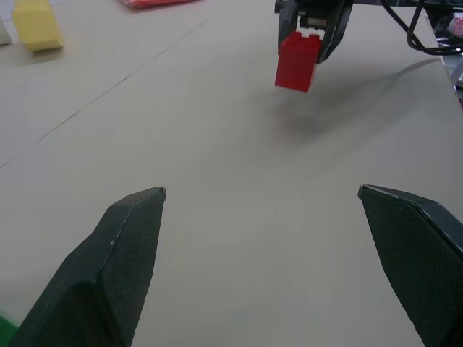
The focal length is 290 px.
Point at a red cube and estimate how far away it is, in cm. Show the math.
Pixel: (298, 61)
Endpoints: (290, 88), (303, 36)
Size in pixels = sqrt((303 - 290)**2 + (88 - 36)**2) = 54 px
Actual size ~ 4.8 cm
Distance = focal length * actual size / size in pixels = 290 * 4.8 / 54 = 25.8 cm
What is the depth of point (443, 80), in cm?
36.5
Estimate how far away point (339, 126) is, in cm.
28.6
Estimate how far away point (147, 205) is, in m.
0.082
